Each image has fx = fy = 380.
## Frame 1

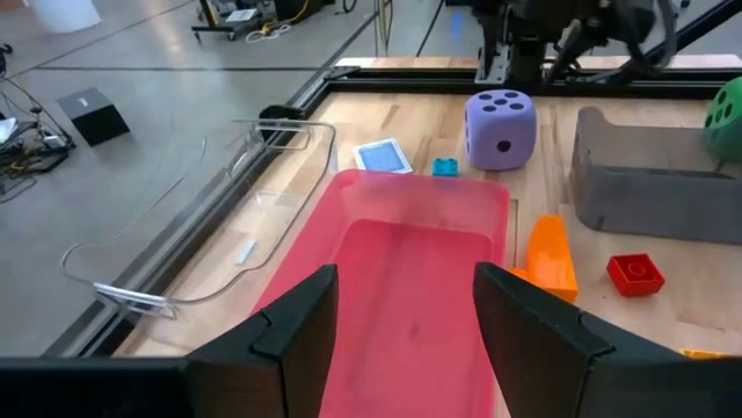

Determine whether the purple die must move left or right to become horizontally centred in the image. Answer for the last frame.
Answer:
Left
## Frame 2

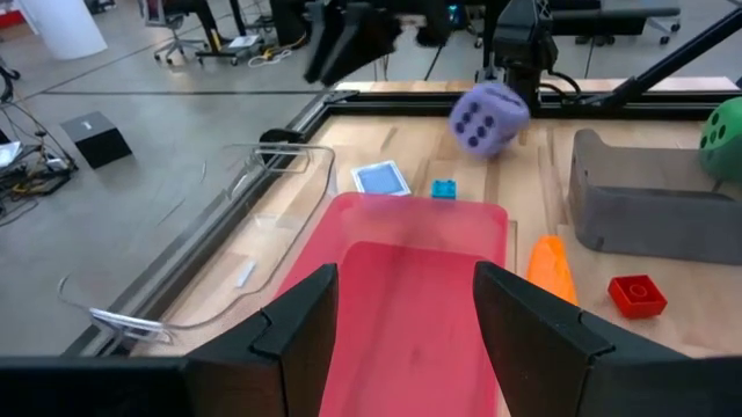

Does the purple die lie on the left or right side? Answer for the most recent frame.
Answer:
Right
